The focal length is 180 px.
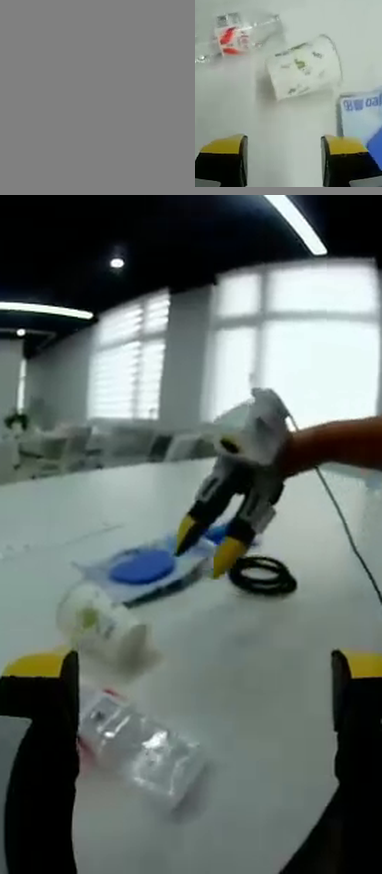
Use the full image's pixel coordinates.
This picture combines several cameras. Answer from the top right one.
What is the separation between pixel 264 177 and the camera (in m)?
0.188

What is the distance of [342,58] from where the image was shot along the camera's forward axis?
0.909ft

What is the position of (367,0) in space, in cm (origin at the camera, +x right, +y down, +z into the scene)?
(20.1, -22.1, 37.7)

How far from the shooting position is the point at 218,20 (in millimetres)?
228

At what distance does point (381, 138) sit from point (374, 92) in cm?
6.3

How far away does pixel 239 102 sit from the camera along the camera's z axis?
230mm

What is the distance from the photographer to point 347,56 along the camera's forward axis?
0.281 meters

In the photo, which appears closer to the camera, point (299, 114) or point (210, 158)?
point (210, 158)

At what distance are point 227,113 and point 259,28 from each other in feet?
0.412

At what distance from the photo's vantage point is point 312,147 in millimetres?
209

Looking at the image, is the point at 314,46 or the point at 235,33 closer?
the point at 314,46

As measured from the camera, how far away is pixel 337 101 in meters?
0.240

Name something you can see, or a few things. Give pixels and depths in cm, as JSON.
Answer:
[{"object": "paper cup", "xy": [303, 67], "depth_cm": 19.6}, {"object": "desk", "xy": [365, 2], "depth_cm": 37.1}, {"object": "bottle", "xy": [229, 38], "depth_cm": 22.7}]

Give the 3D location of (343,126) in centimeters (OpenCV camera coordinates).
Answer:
(6.6, 4.2, 21.2)

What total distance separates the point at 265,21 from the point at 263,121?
0.469 feet

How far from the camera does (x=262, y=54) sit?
0.272m

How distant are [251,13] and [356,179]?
13.00 inches

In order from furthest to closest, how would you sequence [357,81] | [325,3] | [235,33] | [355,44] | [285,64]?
[325,3], [355,44], [357,81], [235,33], [285,64]
